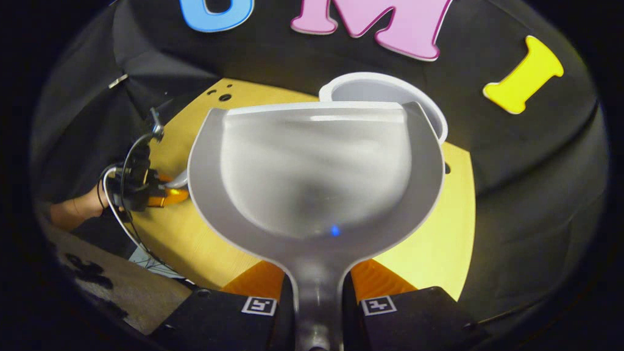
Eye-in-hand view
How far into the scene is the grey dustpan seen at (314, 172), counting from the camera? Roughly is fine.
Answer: 0.17 m
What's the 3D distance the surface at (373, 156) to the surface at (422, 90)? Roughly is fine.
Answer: 0.42 m
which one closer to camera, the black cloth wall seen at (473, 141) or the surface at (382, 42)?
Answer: The surface at (382, 42)
